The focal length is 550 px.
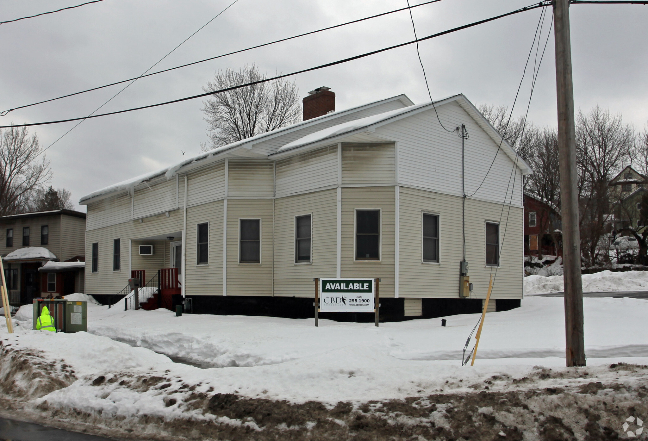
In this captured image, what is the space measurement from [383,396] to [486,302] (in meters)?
2.52

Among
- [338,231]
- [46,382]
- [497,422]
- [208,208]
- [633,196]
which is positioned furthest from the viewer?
[633,196]

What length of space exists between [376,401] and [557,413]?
6.45 feet

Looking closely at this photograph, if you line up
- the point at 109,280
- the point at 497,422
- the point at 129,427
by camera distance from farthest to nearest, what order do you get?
the point at 109,280 → the point at 129,427 → the point at 497,422

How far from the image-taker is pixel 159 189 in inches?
859

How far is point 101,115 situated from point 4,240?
28.5 m

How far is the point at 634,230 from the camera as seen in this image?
44969 millimetres

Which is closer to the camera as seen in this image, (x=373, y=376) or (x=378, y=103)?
(x=373, y=376)

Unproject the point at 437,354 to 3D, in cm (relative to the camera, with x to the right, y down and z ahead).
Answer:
(216, 255, 1039)

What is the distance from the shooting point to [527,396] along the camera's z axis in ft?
19.8

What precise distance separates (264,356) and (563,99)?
690 centimetres

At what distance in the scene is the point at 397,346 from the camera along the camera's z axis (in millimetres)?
11039

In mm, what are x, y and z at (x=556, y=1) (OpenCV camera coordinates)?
(3656, -3447, 8594)

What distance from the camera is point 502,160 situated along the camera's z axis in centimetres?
1931

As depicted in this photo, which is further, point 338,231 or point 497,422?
point 338,231

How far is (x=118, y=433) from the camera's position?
652 centimetres

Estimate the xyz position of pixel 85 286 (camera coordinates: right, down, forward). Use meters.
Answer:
(-12.06, 3.35, 27.59)

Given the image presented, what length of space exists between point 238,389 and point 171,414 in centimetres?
92

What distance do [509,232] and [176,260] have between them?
1313cm

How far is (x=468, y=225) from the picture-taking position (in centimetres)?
1772

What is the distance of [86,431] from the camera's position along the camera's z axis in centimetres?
667

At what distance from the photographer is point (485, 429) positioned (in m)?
5.50
